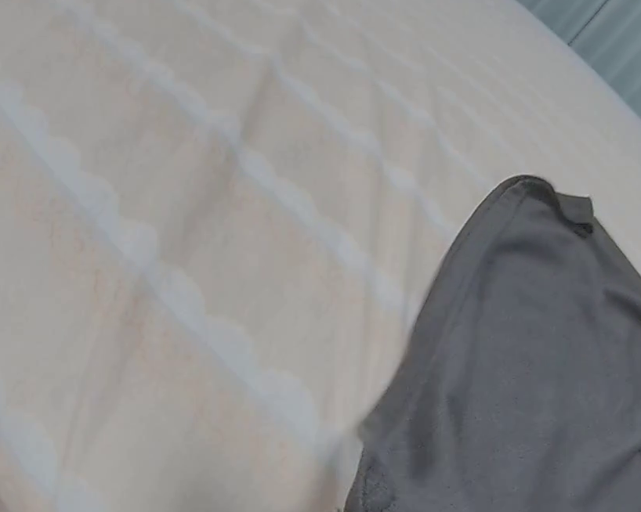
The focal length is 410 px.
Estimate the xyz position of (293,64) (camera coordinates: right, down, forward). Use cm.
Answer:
(-1.9, -13.2, 27.2)

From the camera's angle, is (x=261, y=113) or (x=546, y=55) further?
(x=546, y=55)

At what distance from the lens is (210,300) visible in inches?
6.06

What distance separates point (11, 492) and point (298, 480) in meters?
0.101

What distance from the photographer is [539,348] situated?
0.660ft

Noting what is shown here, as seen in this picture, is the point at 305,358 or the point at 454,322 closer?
the point at 305,358

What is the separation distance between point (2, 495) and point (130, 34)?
251 mm

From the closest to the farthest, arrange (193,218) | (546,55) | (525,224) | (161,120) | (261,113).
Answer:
1. (193,218)
2. (161,120)
3. (261,113)
4. (525,224)
5. (546,55)

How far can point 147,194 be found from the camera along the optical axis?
0.168 metres

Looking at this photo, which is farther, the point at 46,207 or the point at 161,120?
the point at 161,120

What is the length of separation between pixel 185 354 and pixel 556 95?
25.56 inches

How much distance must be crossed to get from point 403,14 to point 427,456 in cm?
47.6

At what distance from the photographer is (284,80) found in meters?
0.255

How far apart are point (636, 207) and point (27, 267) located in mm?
607

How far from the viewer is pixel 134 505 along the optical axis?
10.6cm

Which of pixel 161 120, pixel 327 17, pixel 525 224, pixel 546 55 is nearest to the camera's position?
pixel 161 120

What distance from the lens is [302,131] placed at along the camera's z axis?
23.2cm

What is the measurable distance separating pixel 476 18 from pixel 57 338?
0.753 metres

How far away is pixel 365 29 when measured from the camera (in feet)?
1.193

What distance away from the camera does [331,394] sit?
15.0 centimetres

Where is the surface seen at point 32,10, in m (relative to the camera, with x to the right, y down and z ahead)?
(-0.183, -0.161, 0.212)

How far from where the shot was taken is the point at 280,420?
137mm

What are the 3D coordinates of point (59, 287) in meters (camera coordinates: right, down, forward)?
(-0.094, 0.009, 0.133)
